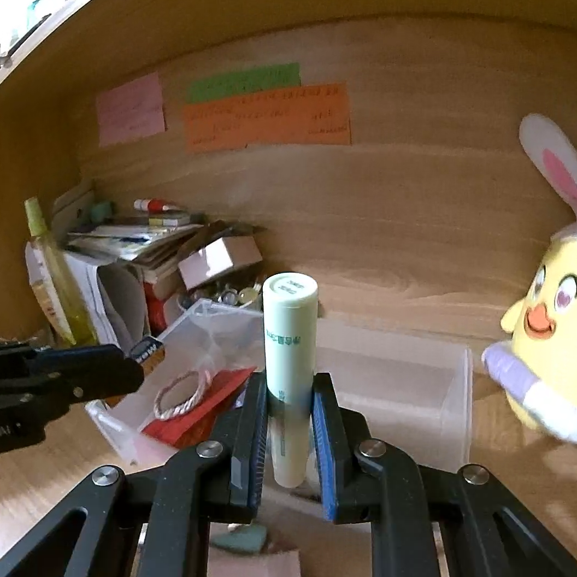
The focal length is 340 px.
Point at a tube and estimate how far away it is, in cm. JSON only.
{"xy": [289, 294], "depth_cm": 9.2}
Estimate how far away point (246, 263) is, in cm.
38.8
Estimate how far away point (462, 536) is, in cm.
5.2
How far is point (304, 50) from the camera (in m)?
0.27
